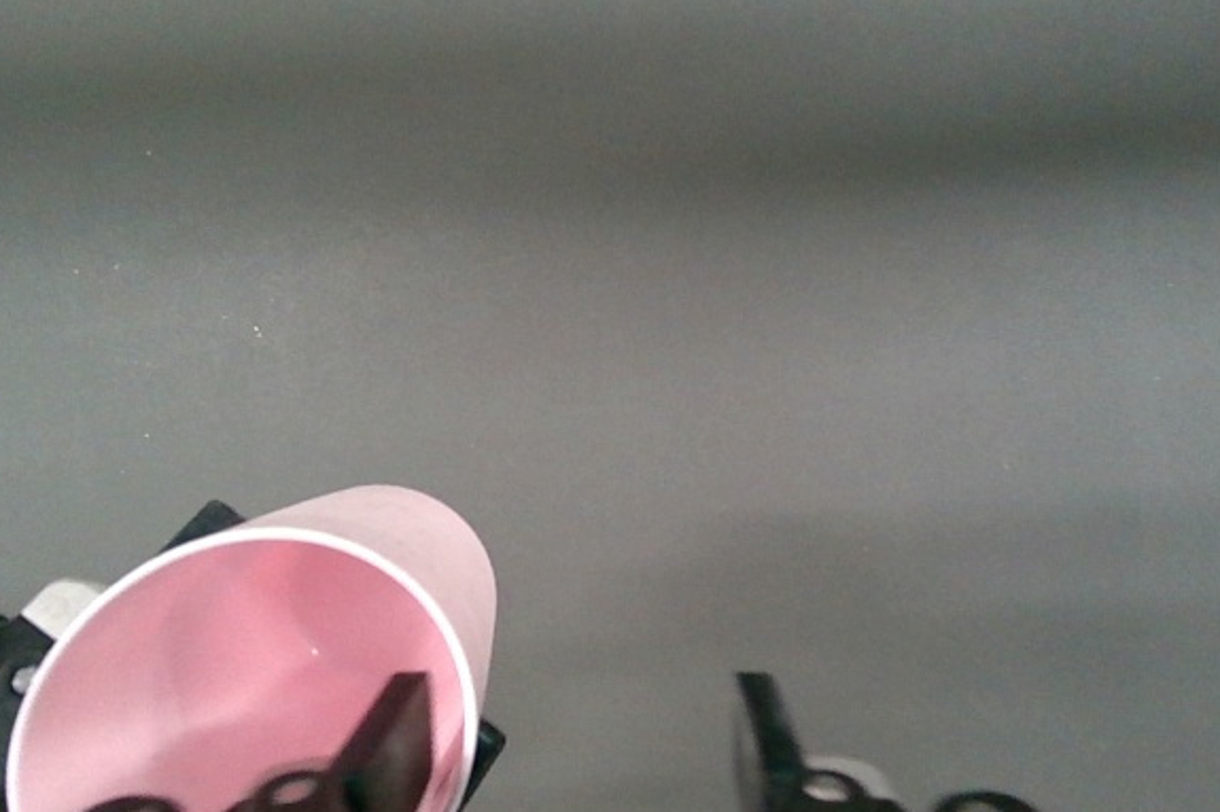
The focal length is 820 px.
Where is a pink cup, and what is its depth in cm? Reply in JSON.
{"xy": [223, 668], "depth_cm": 19.5}
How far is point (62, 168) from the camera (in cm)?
43.2
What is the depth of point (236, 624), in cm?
20.0
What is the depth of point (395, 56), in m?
0.42
